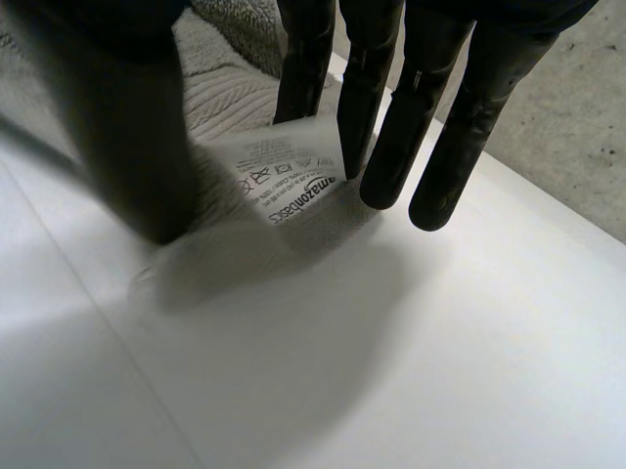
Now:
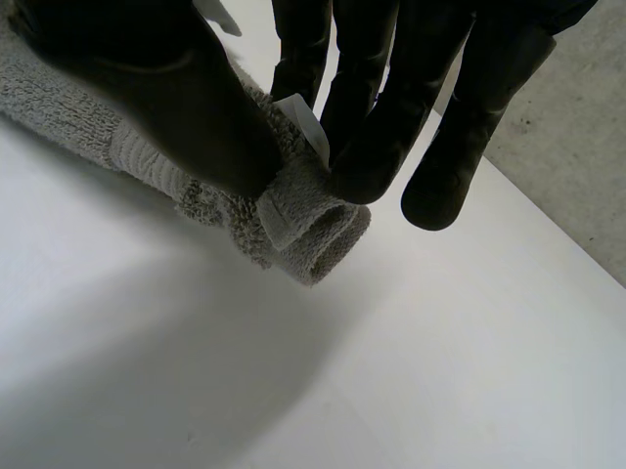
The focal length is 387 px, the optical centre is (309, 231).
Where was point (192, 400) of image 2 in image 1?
out of view
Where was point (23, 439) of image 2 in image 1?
out of view
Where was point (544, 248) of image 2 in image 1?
out of view
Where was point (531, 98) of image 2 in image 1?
[613, 121]
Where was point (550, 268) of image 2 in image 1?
out of view
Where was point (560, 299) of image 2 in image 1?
out of view
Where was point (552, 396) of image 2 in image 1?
out of view
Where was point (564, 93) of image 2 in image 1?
out of view
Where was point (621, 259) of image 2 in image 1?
out of view
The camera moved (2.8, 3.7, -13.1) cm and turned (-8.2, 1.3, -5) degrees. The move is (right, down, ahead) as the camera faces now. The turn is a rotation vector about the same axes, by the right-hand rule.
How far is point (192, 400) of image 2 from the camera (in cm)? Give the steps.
Same point in image 1: out of view, so can't triangulate
Depth by eye ≈ 14.6 cm
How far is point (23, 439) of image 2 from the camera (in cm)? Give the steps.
Same point in image 1: out of view, so can't triangulate
Depth by eye ≈ 11.6 cm
